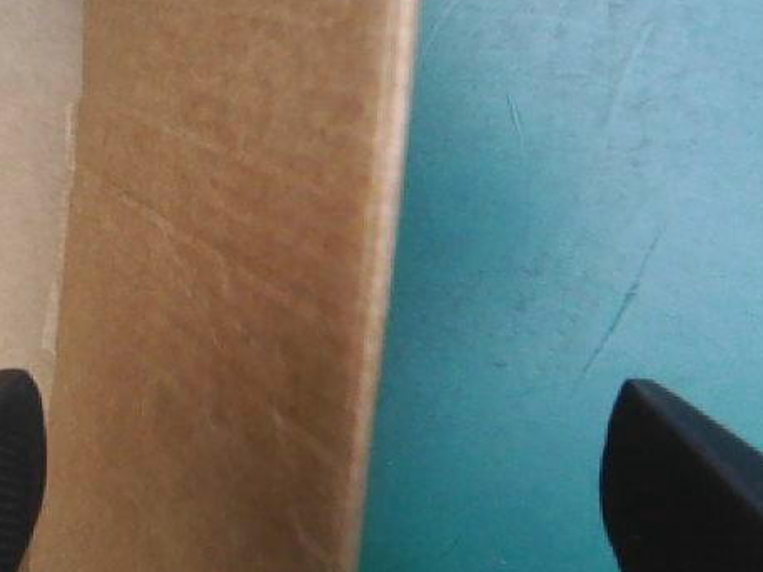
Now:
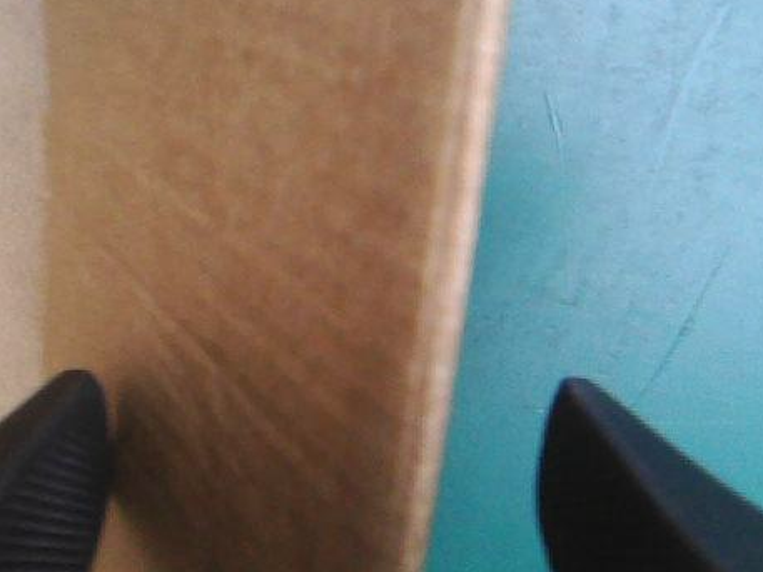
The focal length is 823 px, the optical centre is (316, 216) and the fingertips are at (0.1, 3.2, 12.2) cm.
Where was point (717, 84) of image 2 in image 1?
[646, 88]
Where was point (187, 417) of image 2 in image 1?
[199, 306]
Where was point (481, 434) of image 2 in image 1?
[460, 388]
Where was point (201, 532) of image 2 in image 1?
[208, 395]
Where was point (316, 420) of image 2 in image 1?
[303, 266]
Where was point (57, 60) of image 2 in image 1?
[95, 54]
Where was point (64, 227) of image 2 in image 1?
[90, 189]
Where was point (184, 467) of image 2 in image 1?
[195, 349]
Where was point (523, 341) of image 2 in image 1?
[494, 305]
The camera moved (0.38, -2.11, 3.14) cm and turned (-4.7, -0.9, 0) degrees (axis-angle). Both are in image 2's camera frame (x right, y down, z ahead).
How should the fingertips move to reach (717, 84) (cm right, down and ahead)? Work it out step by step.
Match in image 1: (646, 88)
Lens distortion: small
Without the rotation = (646, 88) rotated by (4.7, 0.9, 0) degrees = (667, 17)
Shift in y = 17 - 84 = -67 px
Pixels from centre = 17 - 216 = -199 px
Depth = (focal length * move down - pixels from centre * move ahead) / shift = (823 * (-2.11) - (-199) * 3.14) / (-67) = (-1736.53 - (-624.86)) / (-67) = -1111.67 / (-67) = 16.6 cm
Right of the camera = (x - centre x) * depth / focal length = (717 - 316) * 16.6 / 823 = 8.1 cm
Down from the camera = (y - centre y) * depth / focal length = (84 - 216) * 16.6 / 823 = -2.7 cm
Offset = (right, down, depth) - fingertips = (8.1, -2.7, 16.6) - (0.1, 3.2, 12.2) = (8.0, -5.9, 4.4) cm
Would the fingertips close on that exact spot? no
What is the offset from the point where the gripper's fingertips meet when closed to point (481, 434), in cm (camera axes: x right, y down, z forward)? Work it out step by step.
Match in image 1: (460, 388)
Lens distortion: small
Without the rotation = (460, 388) rotated by (4.7, 0.9, 0) degrees = (471, 319)
Shift in y = 319 - 434 = -115 px
Pixels from centre = 319 - 216 = 103 px
Depth = (focal length * move down - pixels from centre * move ahead) / shift = (823 * (-2.11) - 103 * 3.14) / (-115) = (-1736.53 - 323.42) / (-115) = -2059.95 / (-115) = 17.9 cm
Right of the camera = (x - centre x) * depth / focal length = (481 - 316) * 17.9 / 823 = 3.6 cm
Down from the camera = (y - centre y) * depth / focal length = (434 - 216) * 17.9 / 823 = 4.7 cm
Offset = (right, down, depth) - fingertips = (3.6, 4.7, 17.9) - (0.1, 3.2, 12.2) = (3.5, 1.5, 5.7) cm
Would the fingertips close on that exact spot? no
